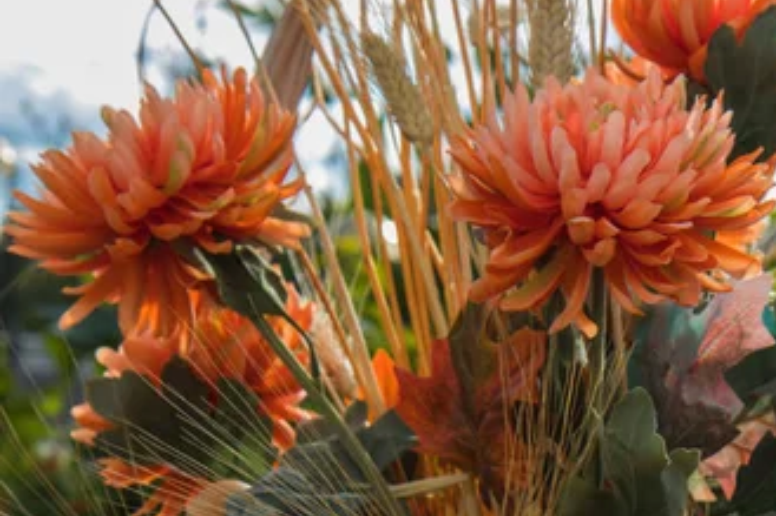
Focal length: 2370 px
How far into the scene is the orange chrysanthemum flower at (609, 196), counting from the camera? About 32.0 inches.
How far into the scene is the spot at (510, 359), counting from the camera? About 35.0 inches.
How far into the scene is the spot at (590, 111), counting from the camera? About 32.3 inches.
